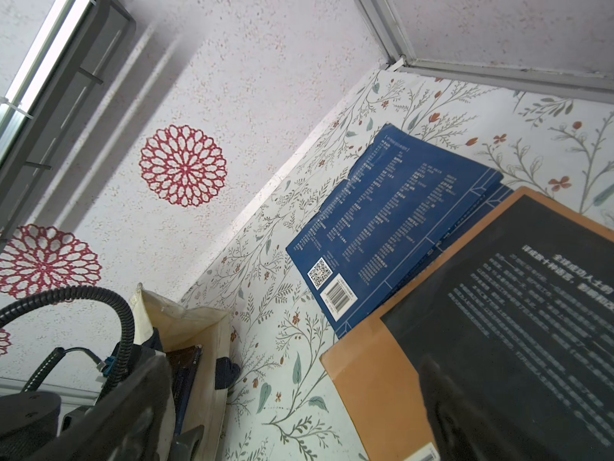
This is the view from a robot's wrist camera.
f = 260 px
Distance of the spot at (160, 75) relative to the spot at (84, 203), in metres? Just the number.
0.295
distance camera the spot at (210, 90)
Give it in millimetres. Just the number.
489
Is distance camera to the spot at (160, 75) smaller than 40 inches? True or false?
true
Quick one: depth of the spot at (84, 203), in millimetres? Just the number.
514
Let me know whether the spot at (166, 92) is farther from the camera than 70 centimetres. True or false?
false
